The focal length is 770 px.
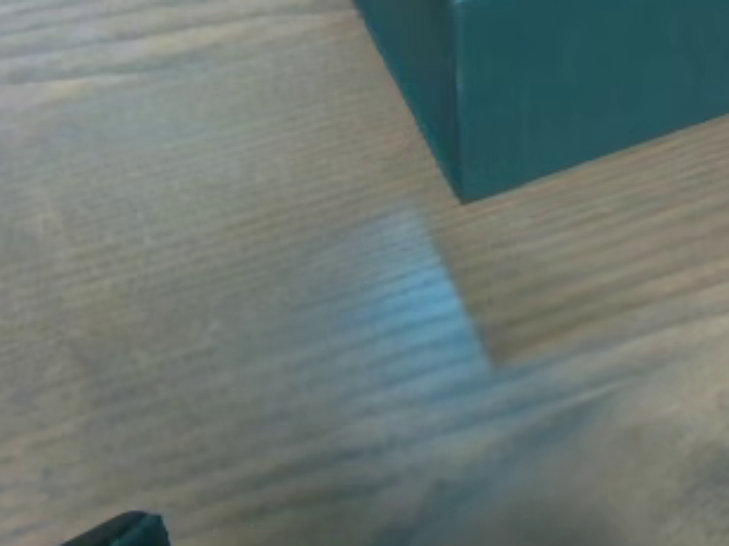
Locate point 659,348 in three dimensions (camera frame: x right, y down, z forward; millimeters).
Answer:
(84, 22, 210)

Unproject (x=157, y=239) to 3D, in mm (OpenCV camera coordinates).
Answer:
(-62, -10, 257)

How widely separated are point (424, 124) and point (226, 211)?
70 mm

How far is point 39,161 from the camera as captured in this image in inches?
11.12

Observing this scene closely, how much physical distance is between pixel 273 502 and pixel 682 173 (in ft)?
0.535

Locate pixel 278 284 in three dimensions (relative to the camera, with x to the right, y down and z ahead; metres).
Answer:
(-0.024, 0.004, 0.241)

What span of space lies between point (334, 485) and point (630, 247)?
113 millimetres

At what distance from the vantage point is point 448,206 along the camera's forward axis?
0.816 ft

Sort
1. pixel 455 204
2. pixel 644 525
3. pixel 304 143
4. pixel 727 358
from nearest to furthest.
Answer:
pixel 644 525, pixel 727 358, pixel 455 204, pixel 304 143

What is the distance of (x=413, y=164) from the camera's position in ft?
0.857

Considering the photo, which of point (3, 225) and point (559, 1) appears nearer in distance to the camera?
point (559, 1)

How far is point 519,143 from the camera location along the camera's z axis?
0.764 ft

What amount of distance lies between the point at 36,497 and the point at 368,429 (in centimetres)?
8.4

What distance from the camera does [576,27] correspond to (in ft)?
0.668

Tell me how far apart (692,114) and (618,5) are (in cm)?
6.6

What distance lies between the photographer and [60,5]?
33.1cm

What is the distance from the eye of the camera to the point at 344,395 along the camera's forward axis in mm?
216

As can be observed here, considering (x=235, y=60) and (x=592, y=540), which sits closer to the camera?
(x=592, y=540)

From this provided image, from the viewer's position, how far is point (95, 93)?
11.76 inches

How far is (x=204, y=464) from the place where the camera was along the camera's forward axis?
21.2cm

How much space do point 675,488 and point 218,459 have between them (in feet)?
0.393

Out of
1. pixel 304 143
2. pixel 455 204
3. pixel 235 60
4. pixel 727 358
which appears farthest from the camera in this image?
pixel 235 60

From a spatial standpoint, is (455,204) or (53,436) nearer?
(53,436)
